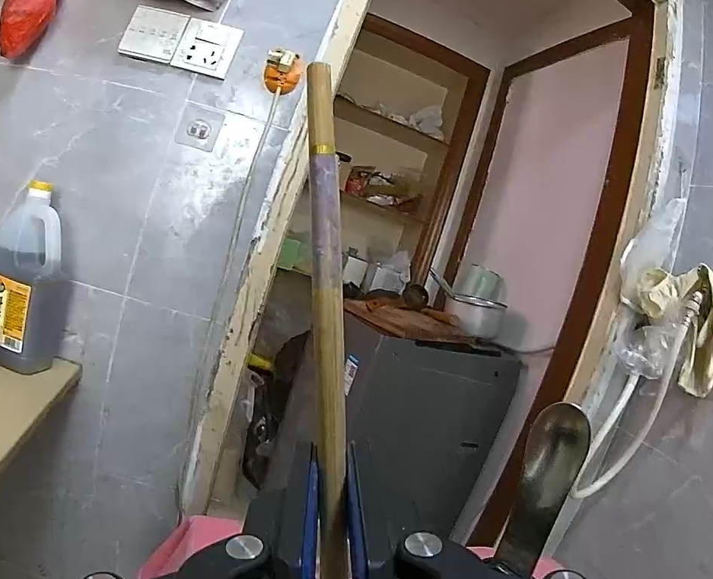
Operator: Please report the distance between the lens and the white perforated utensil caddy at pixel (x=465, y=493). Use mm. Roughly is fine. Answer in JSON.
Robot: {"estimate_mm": null}
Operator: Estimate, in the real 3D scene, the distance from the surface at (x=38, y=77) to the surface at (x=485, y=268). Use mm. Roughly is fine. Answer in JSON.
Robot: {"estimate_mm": 1556}
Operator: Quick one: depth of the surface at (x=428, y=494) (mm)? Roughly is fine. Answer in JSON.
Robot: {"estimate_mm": 1264}
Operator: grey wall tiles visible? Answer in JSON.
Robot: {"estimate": true}
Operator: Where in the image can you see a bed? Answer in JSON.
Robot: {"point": null}
